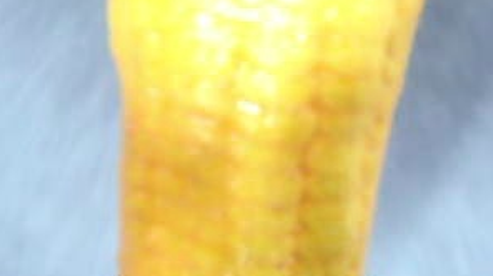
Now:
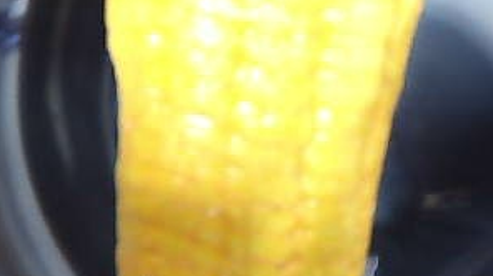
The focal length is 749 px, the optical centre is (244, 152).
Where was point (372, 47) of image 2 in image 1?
moved
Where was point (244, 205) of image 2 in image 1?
moved
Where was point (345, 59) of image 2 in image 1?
moved
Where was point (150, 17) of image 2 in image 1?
moved
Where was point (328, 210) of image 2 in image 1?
moved
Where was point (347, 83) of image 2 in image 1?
moved
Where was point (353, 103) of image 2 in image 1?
moved
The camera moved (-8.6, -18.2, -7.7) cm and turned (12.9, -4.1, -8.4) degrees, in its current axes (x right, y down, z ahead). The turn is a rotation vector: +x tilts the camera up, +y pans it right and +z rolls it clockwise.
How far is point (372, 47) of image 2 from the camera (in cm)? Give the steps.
Match in image 1: it moved, so can't triangulate
Estimated depth ≈ 9.0 cm
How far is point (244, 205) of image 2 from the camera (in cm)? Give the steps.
Match in image 1: it moved, so can't triangulate
Estimated depth ≈ 9.2 cm
